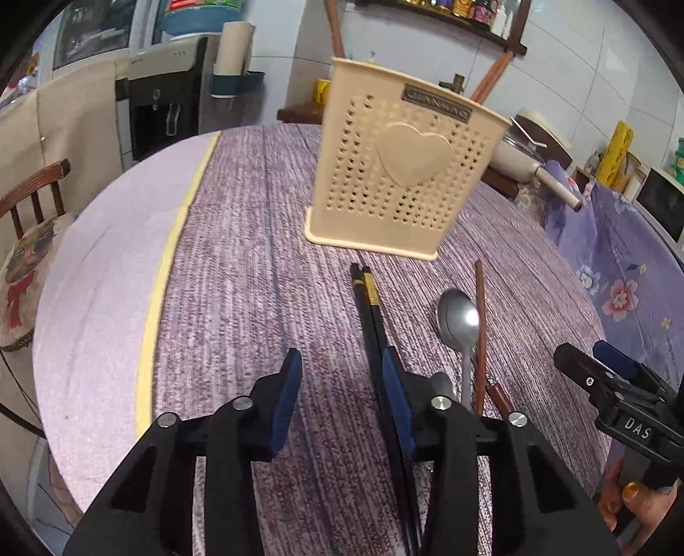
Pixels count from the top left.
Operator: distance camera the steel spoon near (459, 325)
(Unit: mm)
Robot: About 175 millimetres from the camera.
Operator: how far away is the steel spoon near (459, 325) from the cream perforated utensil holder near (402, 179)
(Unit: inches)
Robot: Estimated: 4.6 inches.
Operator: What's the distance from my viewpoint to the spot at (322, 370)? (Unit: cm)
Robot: The spot at (322, 370) sits about 14.9 centimetres away.
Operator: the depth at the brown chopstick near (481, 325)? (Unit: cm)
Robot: Its depth is about 19.1 centimetres.
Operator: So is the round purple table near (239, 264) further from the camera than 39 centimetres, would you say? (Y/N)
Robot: N
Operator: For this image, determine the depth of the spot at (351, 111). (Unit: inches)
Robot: Roughly 5.7 inches from the viewpoint.
